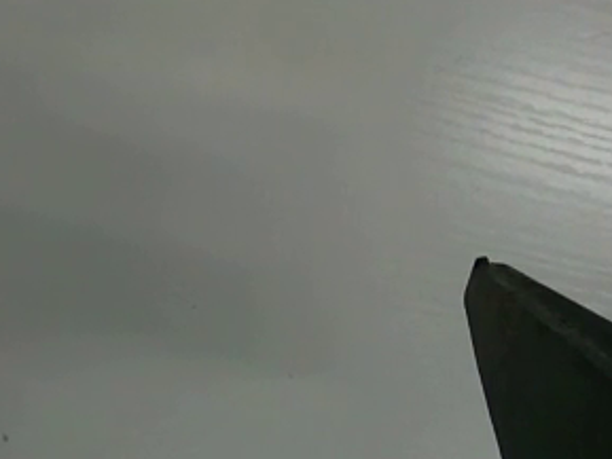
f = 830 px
Q1. I want to know how far pixel <327, 316> is from pixel <365, 324>. Measure in centimeters.
A1. 1.3

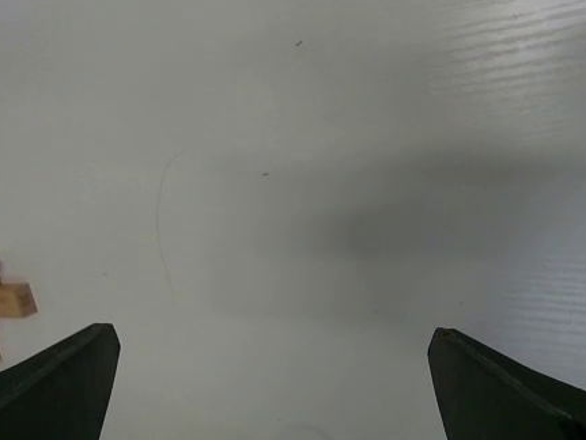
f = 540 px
Q2. I want to know how far pixel <422, 406> is from pixel <140, 97>. Measure in centimeters.
A2. 23.0

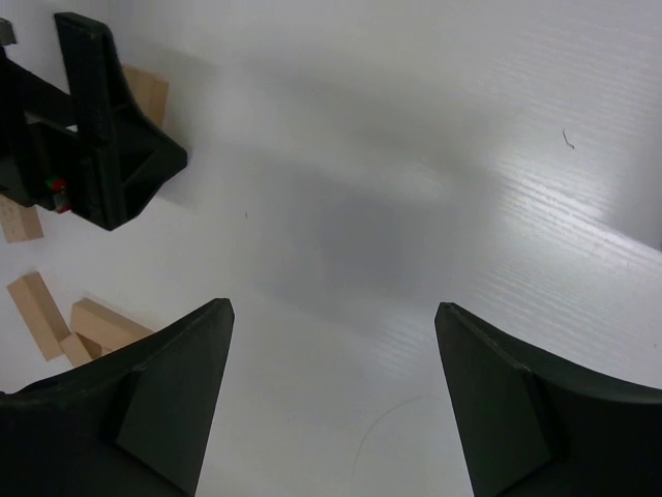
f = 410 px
Q3. I want to know how far pixel <426, 259> is from pixel <247, 355>. Measure in centimeters.
A3. 15.4

